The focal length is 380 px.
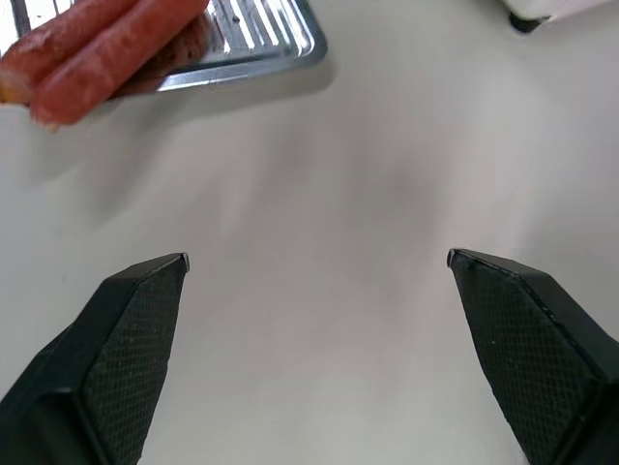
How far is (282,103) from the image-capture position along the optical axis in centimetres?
18.0

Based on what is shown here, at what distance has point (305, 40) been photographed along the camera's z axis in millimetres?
192

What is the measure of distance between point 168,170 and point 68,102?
0.134ft

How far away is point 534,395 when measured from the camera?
0.067 m

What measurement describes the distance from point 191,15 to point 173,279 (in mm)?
133

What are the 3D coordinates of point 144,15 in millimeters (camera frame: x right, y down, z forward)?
(-63, -85, 150)

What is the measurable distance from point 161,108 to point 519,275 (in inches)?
5.92

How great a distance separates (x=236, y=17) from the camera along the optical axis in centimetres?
18.8

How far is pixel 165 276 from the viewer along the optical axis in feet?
0.282

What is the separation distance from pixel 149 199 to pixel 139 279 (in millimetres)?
82

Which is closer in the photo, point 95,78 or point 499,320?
point 499,320

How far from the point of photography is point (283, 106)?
0.180m

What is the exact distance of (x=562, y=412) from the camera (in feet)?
0.199

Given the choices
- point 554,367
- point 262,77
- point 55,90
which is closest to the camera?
point 554,367

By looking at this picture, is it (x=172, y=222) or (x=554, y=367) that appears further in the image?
(x=172, y=222)

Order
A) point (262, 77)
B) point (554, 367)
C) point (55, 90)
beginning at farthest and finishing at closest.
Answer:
1. point (262, 77)
2. point (55, 90)
3. point (554, 367)

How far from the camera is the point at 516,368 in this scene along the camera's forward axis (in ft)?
0.237

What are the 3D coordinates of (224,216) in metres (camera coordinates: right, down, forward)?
(-0.032, -0.006, 0.152)

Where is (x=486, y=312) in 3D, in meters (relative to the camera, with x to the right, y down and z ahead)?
(0.040, 0.018, 0.085)

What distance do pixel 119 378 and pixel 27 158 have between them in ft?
0.404

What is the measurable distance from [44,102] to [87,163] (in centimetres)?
2.6

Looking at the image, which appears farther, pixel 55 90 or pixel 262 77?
pixel 262 77

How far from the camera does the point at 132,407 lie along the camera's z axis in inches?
2.61
